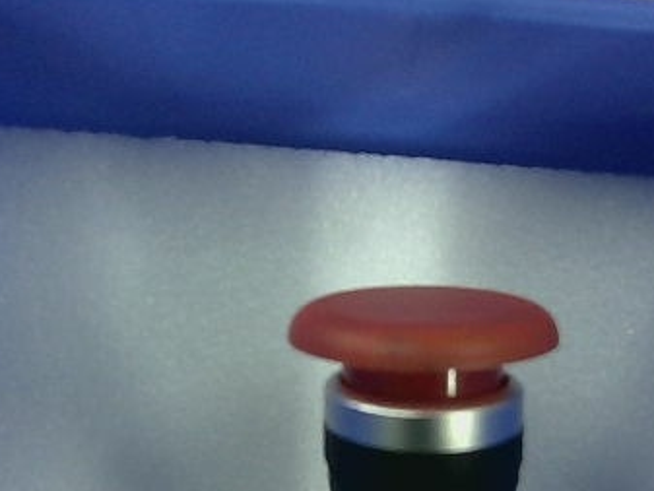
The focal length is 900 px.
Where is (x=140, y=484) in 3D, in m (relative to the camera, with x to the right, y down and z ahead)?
(-0.037, 0.048, 0.178)

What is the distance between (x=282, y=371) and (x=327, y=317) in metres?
0.04

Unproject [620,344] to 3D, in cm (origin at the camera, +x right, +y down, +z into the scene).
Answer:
(5.8, 2.0, 17.6)

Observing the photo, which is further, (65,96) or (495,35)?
(65,96)

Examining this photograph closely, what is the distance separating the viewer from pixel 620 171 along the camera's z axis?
0.18 m

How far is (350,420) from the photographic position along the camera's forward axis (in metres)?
0.14

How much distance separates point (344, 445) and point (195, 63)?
6.8 centimetres

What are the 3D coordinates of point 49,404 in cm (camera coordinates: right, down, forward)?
(-5.5, 3.1, 17.8)

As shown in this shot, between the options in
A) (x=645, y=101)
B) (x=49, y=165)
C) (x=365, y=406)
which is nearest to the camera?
(x=365, y=406)

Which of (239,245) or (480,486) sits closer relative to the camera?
(480,486)

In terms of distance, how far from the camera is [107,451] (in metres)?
0.18

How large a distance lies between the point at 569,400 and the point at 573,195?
0.04m

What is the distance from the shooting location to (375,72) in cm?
15.3

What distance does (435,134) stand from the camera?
0.17m

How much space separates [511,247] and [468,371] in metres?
0.05

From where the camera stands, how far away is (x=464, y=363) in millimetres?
133

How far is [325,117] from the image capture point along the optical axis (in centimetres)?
16.7

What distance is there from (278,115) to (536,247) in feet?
0.18

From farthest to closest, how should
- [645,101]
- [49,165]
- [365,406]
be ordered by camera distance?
[49,165], [645,101], [365,406]

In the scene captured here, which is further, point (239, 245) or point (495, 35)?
point (239, 245)

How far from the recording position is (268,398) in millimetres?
178

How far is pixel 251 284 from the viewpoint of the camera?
0.18 meters

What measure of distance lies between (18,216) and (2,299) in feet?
0.05
